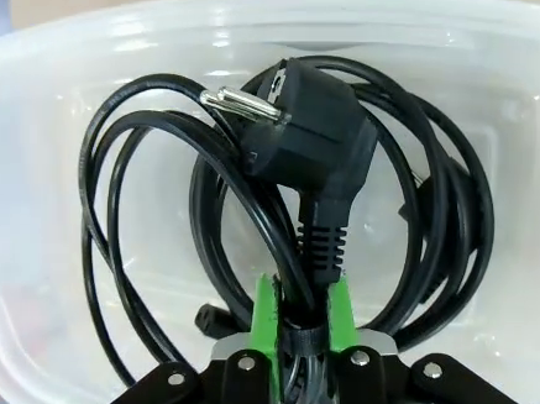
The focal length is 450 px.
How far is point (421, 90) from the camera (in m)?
0.221
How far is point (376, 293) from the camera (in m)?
0.262
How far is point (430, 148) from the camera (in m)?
0.179
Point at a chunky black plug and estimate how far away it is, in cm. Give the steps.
Location: (313, 150)
Endpoints: (243, 155), (361, 187)
Apparent span = √((361 - 243)² + (187 - 155)²) = 122 px
Physical span ≈ 3.6 cm
Depth = focal length · physical span / apparent span = 450 · 3.6 / 122 = 13.3 cm
